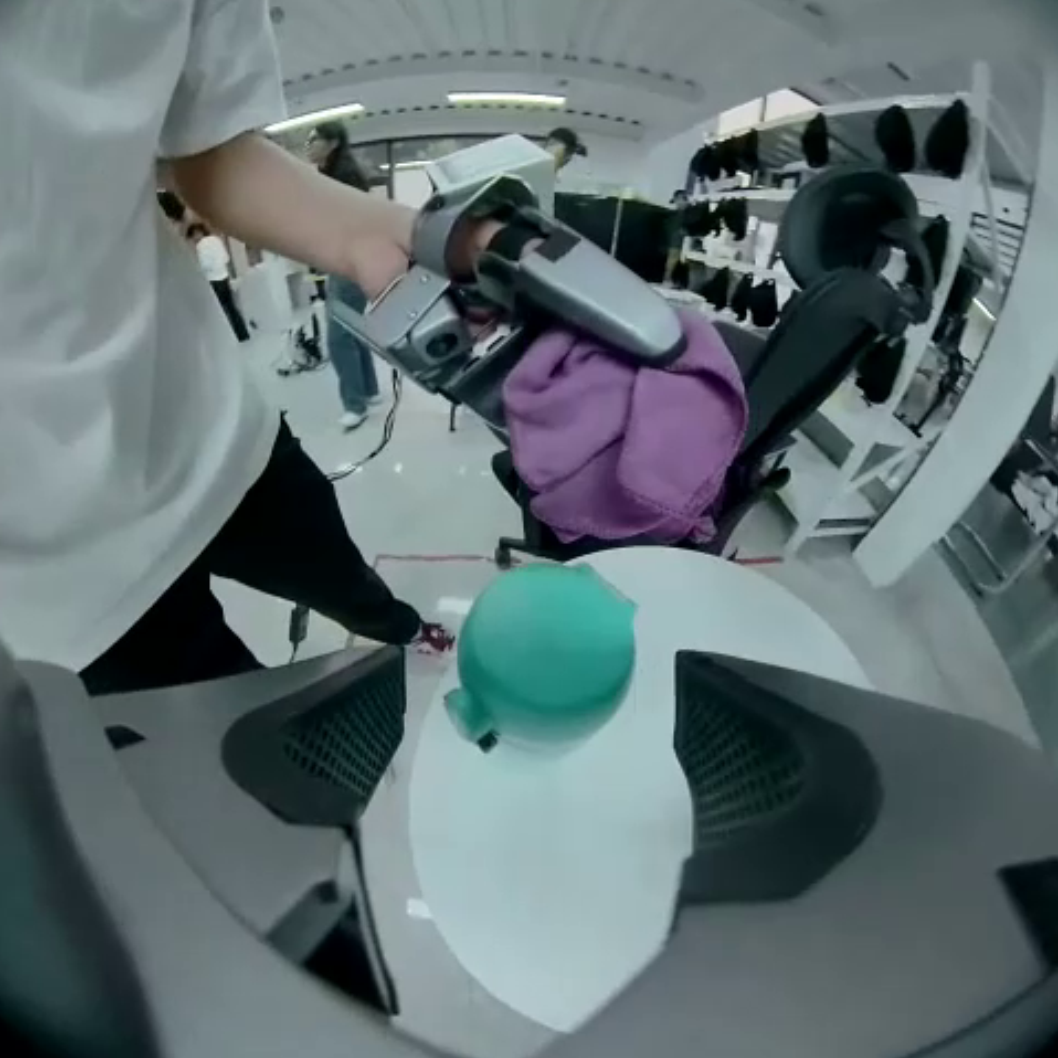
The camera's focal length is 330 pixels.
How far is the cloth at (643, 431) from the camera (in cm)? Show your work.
Real size ~ 10.8 cm
Opposite edges: (513, 451), (745, 416)
Size in the image = sqrt((745 - 513)**2 + (451 - 416)**2) = 235 px
Depth = focal length * real size / size in the image = 330 * 10.8 / 235 = 15.2 cm
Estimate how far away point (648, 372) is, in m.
0.134
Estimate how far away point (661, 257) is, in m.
1.776
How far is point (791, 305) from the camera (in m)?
0.210
